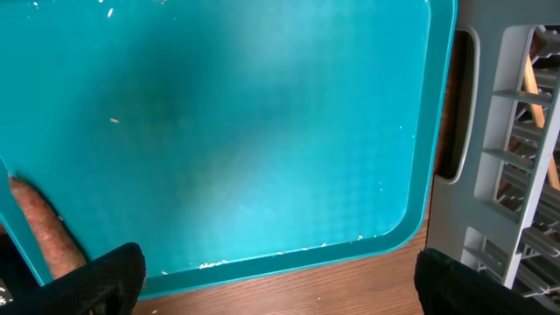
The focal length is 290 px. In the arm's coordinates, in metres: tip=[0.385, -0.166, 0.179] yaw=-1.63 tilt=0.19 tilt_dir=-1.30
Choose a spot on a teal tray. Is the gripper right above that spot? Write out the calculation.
Teal tray: pixel (245, 122)
Where the gripper would land: (245, 120)
Error right in the picture ≈ 0.000 m
Error up in the picture ≈ -0.003 m
Picture right, in the arm's axes = (cos(yaw), sin(yaw)) = (cos(-1.63), sin(-1.63)) = (-0.059, -0.998)
Picture up, in the arm's axes = (-sin(yaw), cos(yaw)) = (0.998, -0.059)
Move = error right × picture right + error up × picture up = 0.000 × (-0.059, -0.998) + (-0.003) × (0.998, -0.059) = (-0.003, 0.000) m
Goal = tip + move = (0.385, -0.166) + (-0.003, 0.000) = (0.382, -0.166) m
Length of the move = √((-0.003)² + 0.000²) = 0.003 m
Lined up (within 0.02 m)? 0.003 < 0.02, so yes
